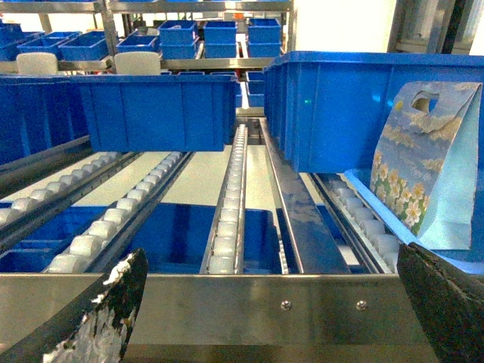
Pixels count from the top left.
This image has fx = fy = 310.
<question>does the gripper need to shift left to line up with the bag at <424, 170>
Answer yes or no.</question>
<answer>No</answer>
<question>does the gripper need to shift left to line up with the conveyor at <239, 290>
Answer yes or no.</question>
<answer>Yes</answer>
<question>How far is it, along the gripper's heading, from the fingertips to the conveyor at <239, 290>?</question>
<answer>The conveyor at <239, 290> is 8.4 cm ahead.</answer>
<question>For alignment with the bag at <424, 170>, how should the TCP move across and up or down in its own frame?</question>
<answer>Move 15.7 cm to the right and 6.2 cm down.</answer>
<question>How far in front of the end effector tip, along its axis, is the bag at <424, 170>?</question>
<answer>About 17.9 cm, forward only.</answer>
